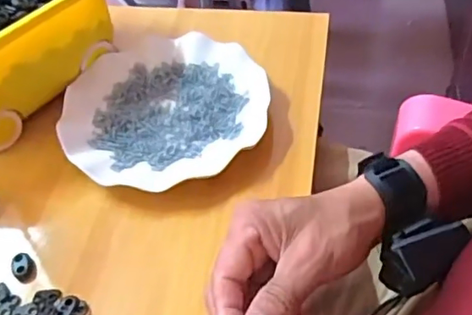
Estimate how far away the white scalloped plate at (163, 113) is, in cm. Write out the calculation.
Edges: (55, 125), (268, 125)
Physical span ≈ 19.5 cm
Span in pixels = 268 - 55 = 213 px
Focal length ≈ 540 px
Depth = focal length × physical span / span in pixels = 540 × 19.5 / 213 = 49.4 cm
